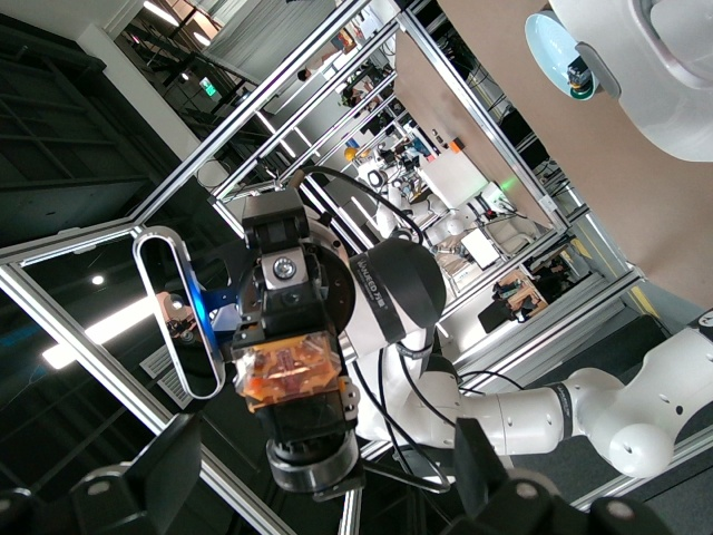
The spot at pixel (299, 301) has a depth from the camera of 17.6 cm.
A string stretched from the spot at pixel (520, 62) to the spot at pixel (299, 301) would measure 104.5 cm.
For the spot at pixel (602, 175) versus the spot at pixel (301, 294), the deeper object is the spot at pixel (602, 175).
